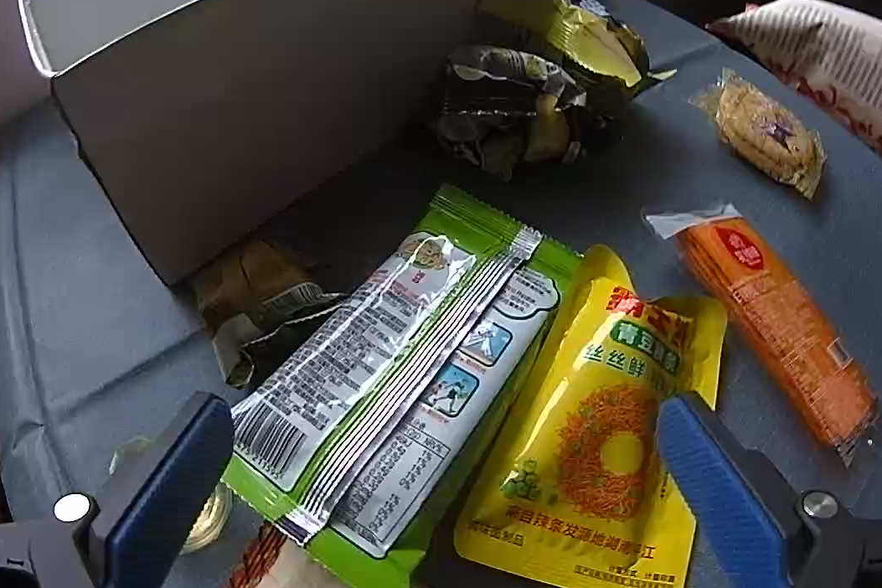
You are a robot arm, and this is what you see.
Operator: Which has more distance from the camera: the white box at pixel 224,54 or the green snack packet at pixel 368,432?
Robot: Looks like the white box.
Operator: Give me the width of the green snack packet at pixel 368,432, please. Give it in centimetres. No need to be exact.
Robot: Approximately 7 cm.
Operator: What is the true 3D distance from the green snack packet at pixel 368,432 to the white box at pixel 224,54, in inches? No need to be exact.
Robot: It's about 6 in.
